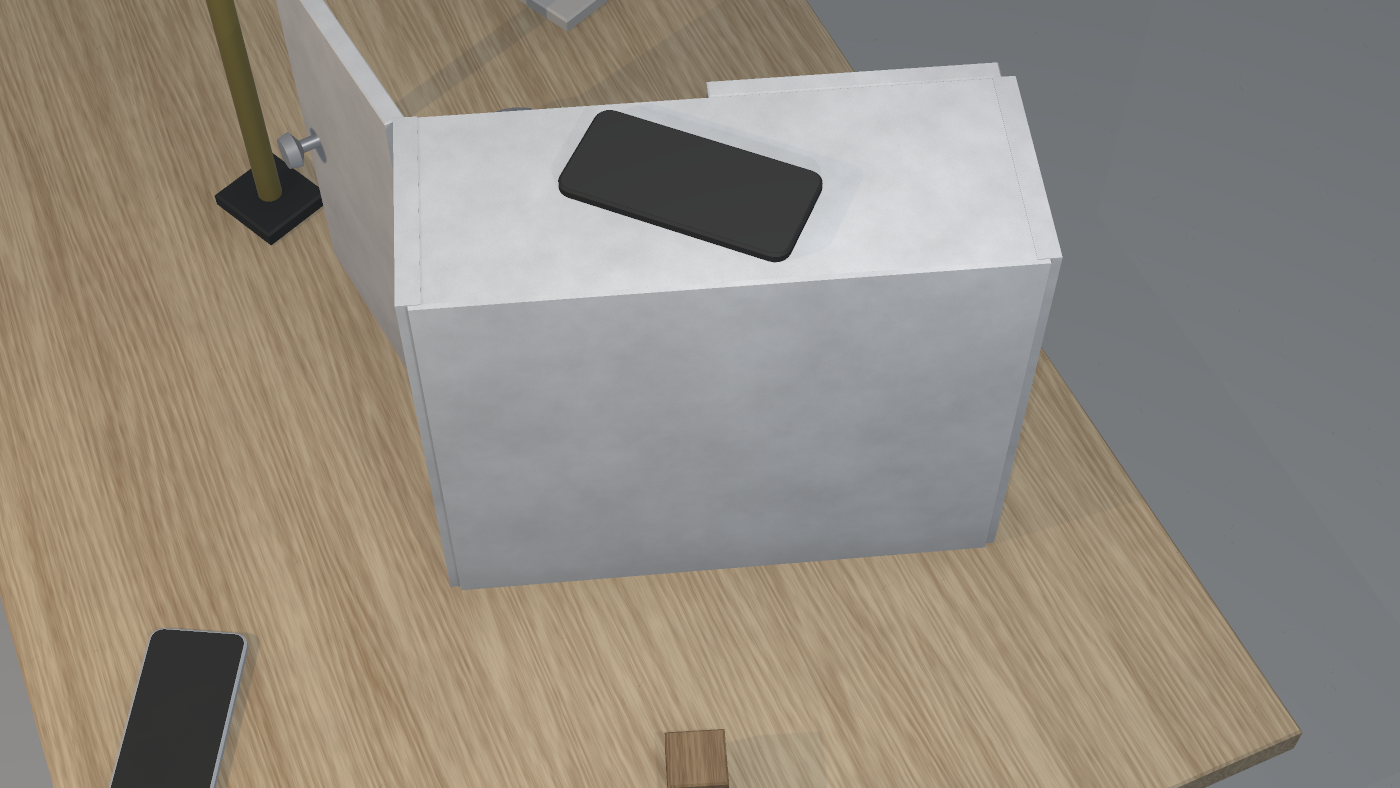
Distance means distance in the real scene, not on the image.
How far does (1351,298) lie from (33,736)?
1.606 metres

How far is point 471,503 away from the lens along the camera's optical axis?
1.358 metres

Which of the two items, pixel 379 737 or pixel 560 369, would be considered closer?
pixel 560 369

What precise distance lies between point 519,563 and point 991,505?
34.2cm

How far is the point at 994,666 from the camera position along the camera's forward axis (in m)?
1.417

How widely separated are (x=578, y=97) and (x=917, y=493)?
0.536 metres

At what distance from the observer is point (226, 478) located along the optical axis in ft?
4.945

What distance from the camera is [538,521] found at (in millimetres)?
1385

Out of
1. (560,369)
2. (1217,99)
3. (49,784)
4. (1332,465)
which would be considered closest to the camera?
(560,369)

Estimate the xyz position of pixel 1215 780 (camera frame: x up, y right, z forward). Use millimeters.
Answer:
(-271, 361, 1391)

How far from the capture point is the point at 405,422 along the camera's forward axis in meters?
1.537

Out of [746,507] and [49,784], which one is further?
[49,784]

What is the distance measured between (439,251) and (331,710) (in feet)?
1.235

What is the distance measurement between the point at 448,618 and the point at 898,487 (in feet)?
1.111

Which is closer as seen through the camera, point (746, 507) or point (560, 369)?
point (560, 369)

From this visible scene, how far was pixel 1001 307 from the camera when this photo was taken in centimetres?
123.3

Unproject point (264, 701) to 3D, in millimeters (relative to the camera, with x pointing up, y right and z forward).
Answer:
(-217, -307, 1399)

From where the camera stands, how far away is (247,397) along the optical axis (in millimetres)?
1551

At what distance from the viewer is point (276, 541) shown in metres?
1.475

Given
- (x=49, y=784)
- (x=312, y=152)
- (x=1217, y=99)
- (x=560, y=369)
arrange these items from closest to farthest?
(x=560, y=369), (x=312, y=152), (x=49, y=784), (x=1217, y=99)

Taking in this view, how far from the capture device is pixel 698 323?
1217 mm

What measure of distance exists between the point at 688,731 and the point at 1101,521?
365 millimetres

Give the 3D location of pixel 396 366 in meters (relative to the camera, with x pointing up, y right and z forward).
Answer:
(0.022, -0.240, 1.568)
